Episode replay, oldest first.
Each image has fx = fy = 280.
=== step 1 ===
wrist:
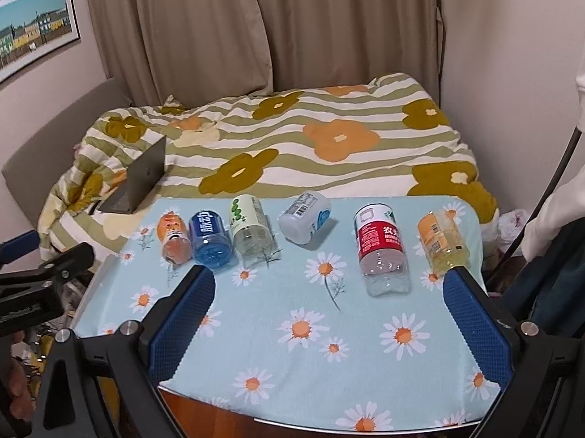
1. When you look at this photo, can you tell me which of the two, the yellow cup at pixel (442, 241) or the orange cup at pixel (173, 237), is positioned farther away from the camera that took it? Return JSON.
{"result": "orange cup"}
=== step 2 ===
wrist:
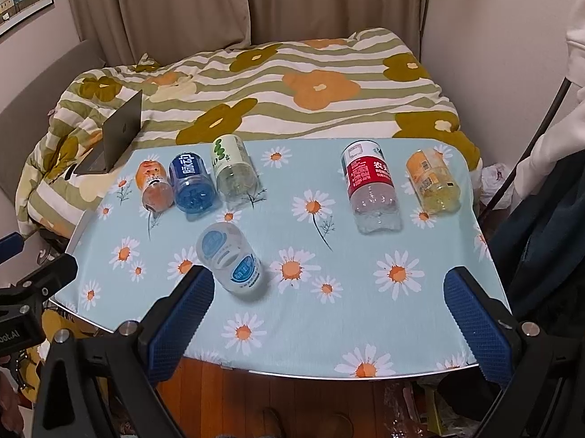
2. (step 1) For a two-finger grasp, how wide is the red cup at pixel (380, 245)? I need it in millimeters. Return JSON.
{"result_mm": 62}
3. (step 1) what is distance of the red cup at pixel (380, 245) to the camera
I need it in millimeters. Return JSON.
{"result_mm": 360}
